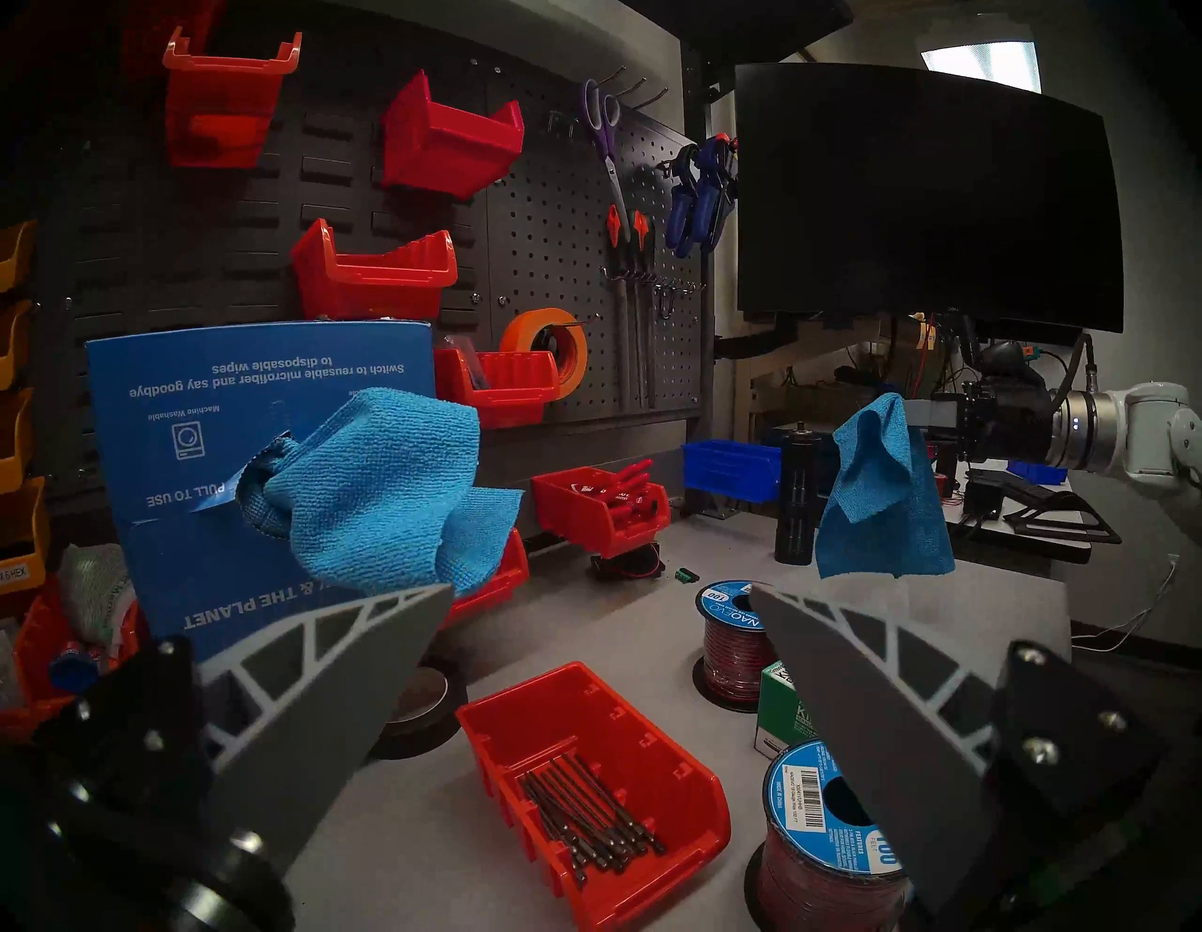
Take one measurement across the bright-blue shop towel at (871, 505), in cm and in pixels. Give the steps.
Real size ≈ 15.5 cm
Endpoints: (850, 418), (888, 574)
Apparent size = sqrt((888 - 850)^2 + (574 - 418)^2) = 161 px
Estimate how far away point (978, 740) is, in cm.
5.0
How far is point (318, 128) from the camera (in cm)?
39.4
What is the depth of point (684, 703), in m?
0.407
